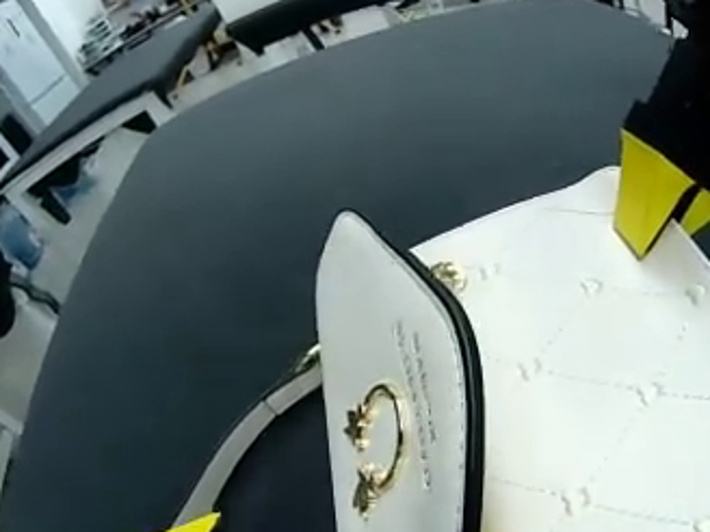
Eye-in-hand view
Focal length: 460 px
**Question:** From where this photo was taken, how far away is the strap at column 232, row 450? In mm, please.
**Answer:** Estimated at 204 mm.

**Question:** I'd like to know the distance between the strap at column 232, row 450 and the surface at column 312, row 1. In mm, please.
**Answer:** Looks like 1344 mm.

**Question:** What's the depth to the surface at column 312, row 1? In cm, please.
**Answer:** Maybe 120.7 cm.

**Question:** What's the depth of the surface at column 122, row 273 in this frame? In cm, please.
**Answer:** That's 37.4 cm.

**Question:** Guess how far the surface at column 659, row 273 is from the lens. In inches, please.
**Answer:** About 5.4 in.

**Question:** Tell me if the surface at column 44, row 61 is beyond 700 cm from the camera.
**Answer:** no

